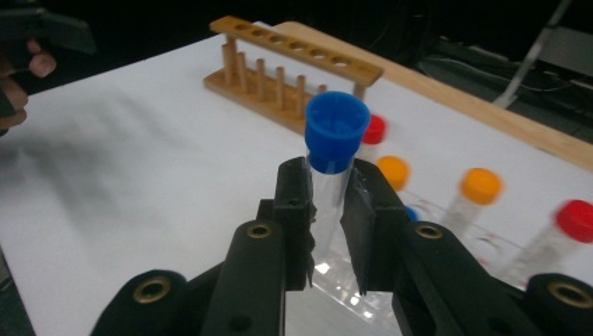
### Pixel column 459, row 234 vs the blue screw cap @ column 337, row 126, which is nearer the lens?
the blue screw cap @ column 337, row 126

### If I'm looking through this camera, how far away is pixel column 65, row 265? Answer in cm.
25.6 cm

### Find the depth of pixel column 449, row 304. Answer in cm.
5.1 cm

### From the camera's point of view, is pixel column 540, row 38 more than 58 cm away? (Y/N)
Y

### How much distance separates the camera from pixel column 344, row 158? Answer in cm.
7.5 cm

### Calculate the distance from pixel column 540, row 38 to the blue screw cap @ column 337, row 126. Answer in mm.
1722 mm

